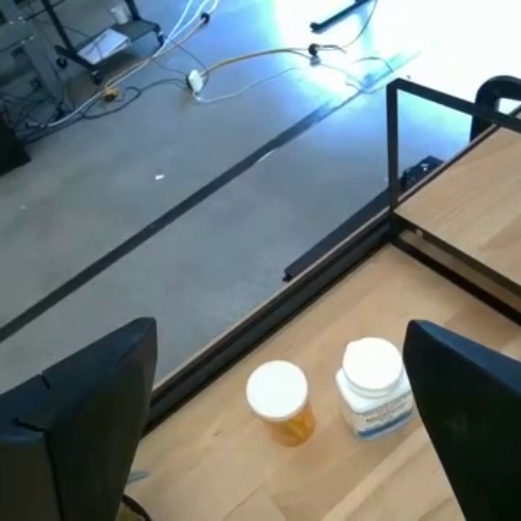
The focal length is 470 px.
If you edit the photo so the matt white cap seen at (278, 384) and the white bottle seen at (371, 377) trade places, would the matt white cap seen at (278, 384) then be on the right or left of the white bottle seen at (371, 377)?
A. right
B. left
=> A.
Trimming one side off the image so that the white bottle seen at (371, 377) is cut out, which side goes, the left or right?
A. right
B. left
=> A.
